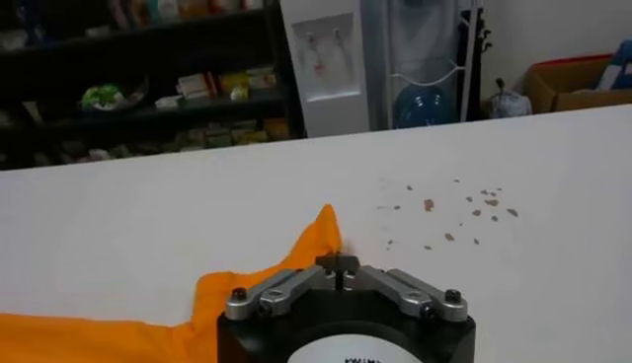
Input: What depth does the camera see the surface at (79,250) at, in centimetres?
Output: approx. 34.2 centimetres
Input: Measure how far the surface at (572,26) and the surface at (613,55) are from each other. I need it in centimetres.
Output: approx. 24.8 centimetres
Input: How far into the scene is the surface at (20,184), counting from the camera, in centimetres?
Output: approx. 49.2 centimetres
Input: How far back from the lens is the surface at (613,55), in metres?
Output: approx. 1.537 metres
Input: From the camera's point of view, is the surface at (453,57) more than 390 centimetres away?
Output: no
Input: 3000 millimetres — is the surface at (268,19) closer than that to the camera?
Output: yes
